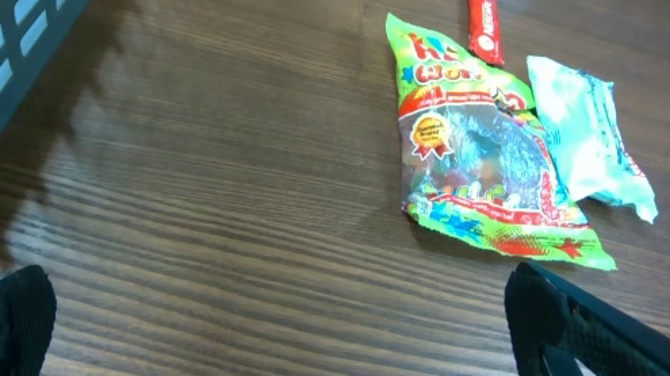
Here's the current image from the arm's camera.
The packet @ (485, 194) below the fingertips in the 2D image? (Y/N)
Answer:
N
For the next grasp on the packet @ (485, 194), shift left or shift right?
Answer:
right
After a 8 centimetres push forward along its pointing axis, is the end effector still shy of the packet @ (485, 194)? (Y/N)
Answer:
Y
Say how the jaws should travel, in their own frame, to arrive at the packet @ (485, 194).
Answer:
12.5 centimetres to the right; 8.0 centimetres down; 15.5 centimetres forward
